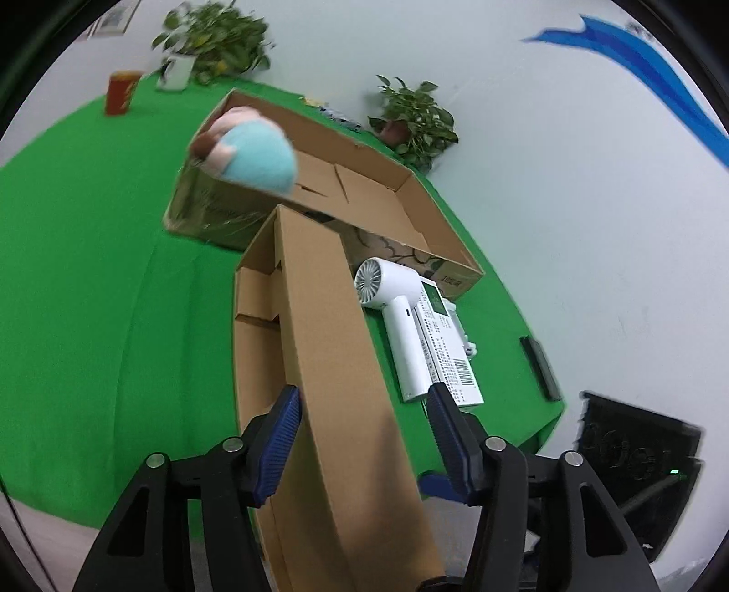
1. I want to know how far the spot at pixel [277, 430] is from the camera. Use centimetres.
I'd say 8.2 centimetres.
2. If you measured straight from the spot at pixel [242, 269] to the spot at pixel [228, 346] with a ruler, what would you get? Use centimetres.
Just about 7.1 centimetres.
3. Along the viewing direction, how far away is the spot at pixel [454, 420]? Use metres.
0.091 metres, roughly.
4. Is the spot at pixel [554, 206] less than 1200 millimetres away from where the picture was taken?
Yep
